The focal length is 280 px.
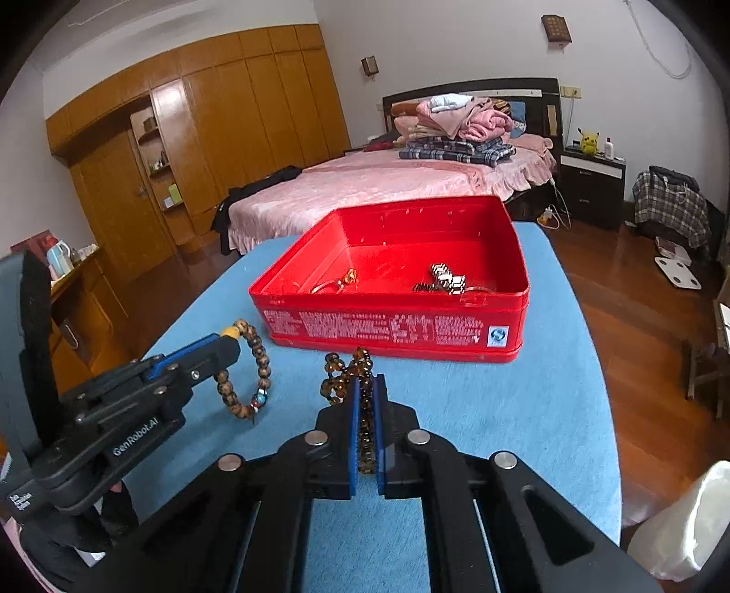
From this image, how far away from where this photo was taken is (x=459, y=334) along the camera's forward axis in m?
0.20

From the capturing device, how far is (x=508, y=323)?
177mm

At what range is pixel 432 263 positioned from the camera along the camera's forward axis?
343 mm

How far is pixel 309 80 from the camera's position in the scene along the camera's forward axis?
2.59m

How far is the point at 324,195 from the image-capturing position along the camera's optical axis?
3.221 ft

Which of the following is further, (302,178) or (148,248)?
(148,248)

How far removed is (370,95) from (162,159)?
8.151 feet

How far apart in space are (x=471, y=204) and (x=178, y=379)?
0.37 metres

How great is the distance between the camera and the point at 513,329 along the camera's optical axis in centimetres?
17.9

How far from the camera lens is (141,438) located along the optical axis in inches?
2.69

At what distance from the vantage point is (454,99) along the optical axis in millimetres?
1012

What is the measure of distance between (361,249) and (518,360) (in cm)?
28.9

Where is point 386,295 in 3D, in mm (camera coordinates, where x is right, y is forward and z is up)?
(15, 196, 11)

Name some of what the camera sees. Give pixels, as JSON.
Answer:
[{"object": "dark amber bead necklace", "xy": [351, 370]}]

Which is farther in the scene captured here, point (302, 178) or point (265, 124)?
point (265, 124)

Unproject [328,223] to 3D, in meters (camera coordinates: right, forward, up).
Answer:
(-0.053, 0.387, 0.126)

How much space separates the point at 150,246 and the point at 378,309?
11.920 feet

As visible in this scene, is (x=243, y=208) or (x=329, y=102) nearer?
(x=243, y=208)
